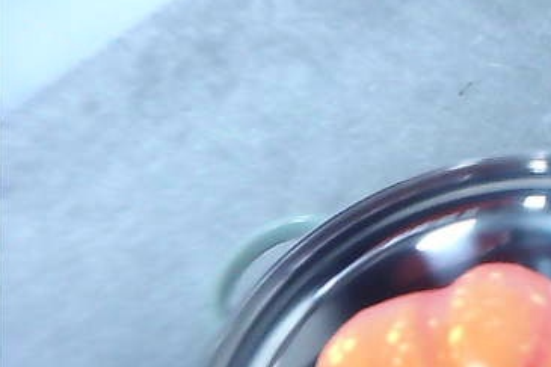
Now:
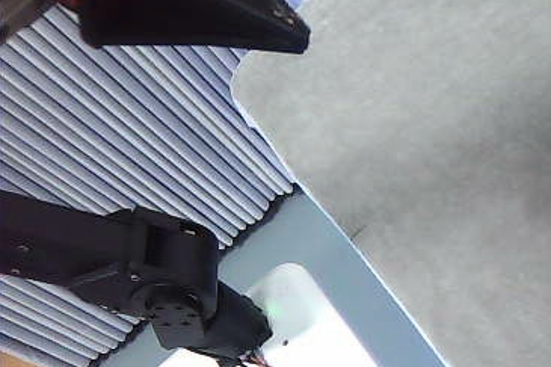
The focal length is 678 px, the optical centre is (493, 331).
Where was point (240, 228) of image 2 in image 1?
out of view
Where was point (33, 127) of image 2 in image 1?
out of view
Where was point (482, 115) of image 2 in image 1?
out of view
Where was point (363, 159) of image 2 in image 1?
out of view
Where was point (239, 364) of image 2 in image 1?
out of view
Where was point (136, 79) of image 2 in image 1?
out of view
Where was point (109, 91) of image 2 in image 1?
out of view
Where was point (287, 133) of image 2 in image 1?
out of view
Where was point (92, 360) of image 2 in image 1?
out of view
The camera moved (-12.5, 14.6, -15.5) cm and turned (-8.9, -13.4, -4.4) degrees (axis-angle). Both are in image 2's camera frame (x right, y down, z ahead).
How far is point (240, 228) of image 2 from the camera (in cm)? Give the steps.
Match in image 1: out of view, so can't triangulate
Estimated depth ≈ 169.0 cm
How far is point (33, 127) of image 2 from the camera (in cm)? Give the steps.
Match in image 1: out of view, so can't triangulate
Estimated depth ≈ 124.3 cm
